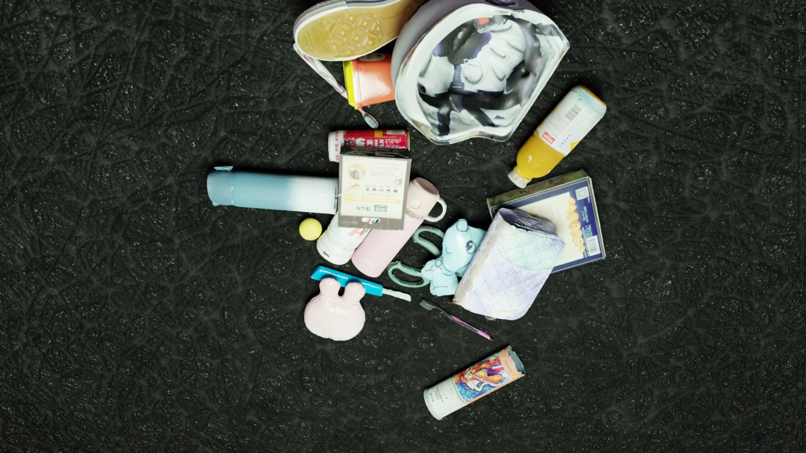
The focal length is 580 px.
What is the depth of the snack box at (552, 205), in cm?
105.8
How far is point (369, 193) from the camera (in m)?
0.913
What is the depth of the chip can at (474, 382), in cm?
123.7
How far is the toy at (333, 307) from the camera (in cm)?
113.1
